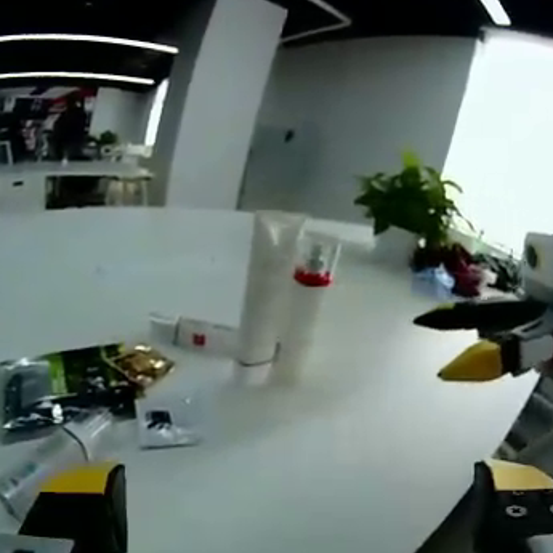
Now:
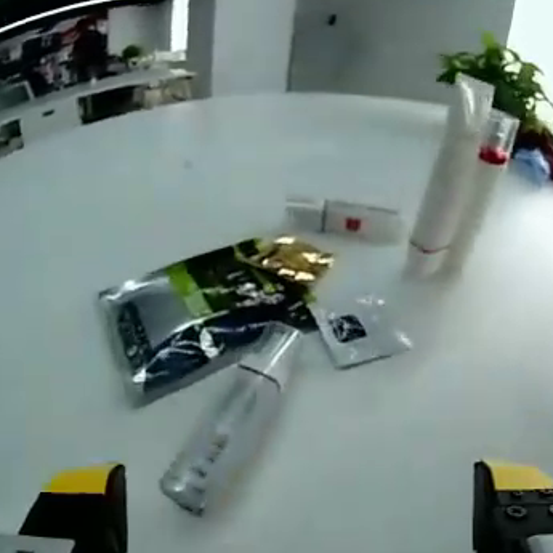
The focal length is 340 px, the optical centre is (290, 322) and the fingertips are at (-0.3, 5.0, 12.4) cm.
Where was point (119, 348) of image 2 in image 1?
[1, 404]
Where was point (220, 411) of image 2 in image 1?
[40, 452]
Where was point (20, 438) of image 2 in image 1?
out of view
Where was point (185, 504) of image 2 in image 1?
[12, 507]
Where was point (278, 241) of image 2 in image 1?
[137, 347]
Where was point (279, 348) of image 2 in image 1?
[98, 426]
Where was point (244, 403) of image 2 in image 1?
[56, 451]
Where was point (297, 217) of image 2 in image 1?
[157, 329]
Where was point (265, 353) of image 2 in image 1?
[83, 424]
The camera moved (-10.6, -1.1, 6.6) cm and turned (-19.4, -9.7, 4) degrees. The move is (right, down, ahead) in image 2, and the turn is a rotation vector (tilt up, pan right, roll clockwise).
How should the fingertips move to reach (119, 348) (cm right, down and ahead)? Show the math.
Match in image 1: (1, 404)
Lens distortion: too large to triangulate
Depth ≈ 21.8 cm
Right of the camera ≈ -12.1 cm
Down from the camera ≈ 1.8 cm
Offset = (right, down, depth) − fingertips = (-12.1, 1.8, 21.8) − (-0.3, 5.0, 12.4) = (-11.8, -3.2, 9.4) cm
Would the fingertips close on that exact spot? no
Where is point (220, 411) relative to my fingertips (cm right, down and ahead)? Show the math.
Match in image 1: (40, 452)
Lens distortion: too large to triangulate
Depth ≈ 16.7 cm
Right of the camera ≈ -3.6 cm
Down from the camera ≈ 4.5 cm
Offset = (right, down, depth) − fingertips = (-3.6, 4.5, 16.7) − (-0.3, 5.0, 12.4) = (-3.3, -0.5, 4.3) cm
Would the fingertips close on that exact spot? no
